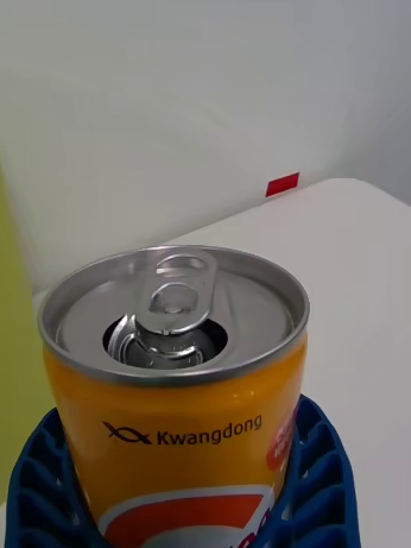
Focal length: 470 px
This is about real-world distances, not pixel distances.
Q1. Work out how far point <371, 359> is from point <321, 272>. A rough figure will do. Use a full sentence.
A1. The actual distance between point <371, 359> and point <321, 272> is close to 99 mm.

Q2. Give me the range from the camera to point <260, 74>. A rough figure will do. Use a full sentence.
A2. Looking through the camera, point <260, 74> is about 421 mm away.

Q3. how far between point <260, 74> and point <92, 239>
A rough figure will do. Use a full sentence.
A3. The actual distance between point <260, 74> and point <92, 239> is close to 218 mm.

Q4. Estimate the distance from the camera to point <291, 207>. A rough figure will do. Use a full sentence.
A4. The depth of point <291, 207> is 505 mm.

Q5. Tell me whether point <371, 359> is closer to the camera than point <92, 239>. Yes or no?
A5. Yes.

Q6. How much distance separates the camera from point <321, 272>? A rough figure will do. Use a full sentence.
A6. Along the camera's viewing axis, point <321, 272> is 426 mm out.

